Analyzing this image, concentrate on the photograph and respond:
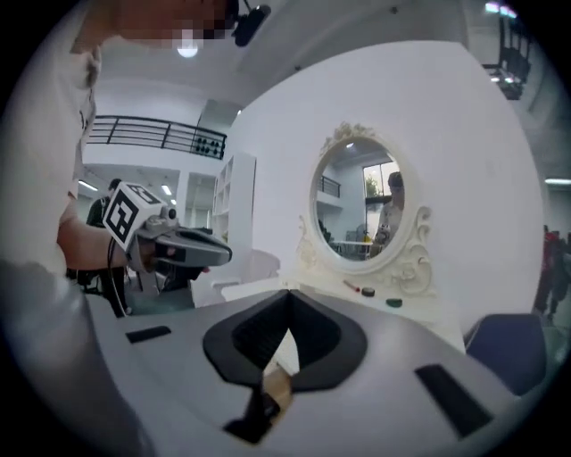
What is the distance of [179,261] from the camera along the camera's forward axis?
0.467ft

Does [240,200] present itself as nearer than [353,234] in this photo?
No

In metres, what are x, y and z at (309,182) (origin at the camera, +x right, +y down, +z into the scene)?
(0.116, -0.242, 0.728)

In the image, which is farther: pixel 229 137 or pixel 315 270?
pixel 229 137

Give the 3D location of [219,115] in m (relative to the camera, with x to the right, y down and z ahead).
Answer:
(-2.133, -3.438, 3.238)

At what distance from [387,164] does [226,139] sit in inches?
159.49

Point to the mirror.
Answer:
[361,215]

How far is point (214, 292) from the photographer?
1099 mm

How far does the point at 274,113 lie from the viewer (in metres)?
1.183

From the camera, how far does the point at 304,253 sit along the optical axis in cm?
74.8

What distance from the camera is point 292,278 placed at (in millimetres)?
674

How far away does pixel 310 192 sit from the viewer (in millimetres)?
725

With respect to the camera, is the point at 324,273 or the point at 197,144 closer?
the point at 324,273

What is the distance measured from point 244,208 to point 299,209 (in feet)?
2.381

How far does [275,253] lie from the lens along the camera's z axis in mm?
1034

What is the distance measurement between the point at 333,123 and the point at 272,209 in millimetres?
738

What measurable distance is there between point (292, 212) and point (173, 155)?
3.410m

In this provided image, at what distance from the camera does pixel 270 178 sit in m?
1.141
